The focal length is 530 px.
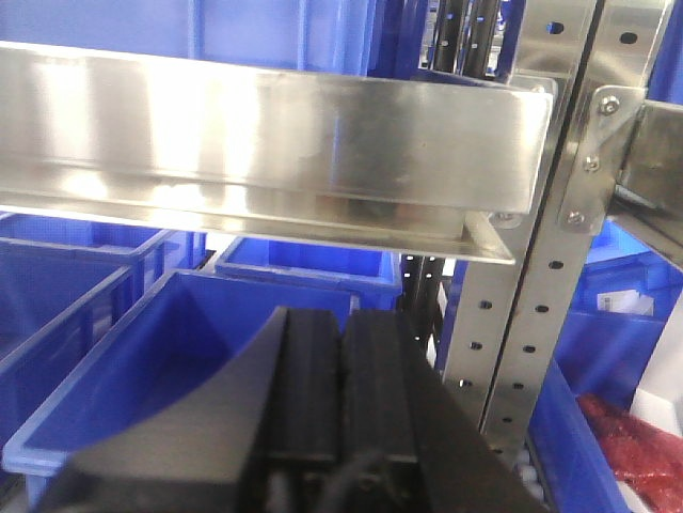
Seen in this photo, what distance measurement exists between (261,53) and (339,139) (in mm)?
64

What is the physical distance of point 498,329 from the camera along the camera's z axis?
502mm

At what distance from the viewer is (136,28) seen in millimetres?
291

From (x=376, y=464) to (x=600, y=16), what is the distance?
1.297 feet

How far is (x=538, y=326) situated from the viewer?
503mm

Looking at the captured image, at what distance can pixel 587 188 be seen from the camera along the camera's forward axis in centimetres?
43.5

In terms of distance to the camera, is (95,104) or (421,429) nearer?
(421,429)

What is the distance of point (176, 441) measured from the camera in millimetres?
69

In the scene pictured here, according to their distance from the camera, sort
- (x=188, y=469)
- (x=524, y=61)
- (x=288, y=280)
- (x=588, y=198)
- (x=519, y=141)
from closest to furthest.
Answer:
(x=188, y=469) → (x=519, y=141) → (x=524, y=61) → (x=588, y=198) → (x=288, y=280)

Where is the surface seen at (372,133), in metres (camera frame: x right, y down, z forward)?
(0.024, -0.055, 0.290)

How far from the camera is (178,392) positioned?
2.734 ft

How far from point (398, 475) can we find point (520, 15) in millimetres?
380

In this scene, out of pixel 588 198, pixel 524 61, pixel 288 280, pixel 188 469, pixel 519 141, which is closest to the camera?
pixel 188 469

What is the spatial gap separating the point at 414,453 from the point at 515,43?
1.226 feet

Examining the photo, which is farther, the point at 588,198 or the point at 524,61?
the point at 588,198

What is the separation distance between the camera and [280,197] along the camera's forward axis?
0.328 metres

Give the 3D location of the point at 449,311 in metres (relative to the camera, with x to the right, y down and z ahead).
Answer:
(0.125, 0.082, 0.551)

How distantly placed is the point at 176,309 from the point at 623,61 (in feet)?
2.457

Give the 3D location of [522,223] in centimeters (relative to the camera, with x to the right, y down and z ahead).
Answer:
(16.4, -0.8, 45.0)

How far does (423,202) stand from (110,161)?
18.0 centimetres

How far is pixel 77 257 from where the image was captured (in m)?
0.920

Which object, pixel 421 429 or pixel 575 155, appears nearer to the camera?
pixel 421 429

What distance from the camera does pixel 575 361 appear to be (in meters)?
0.904
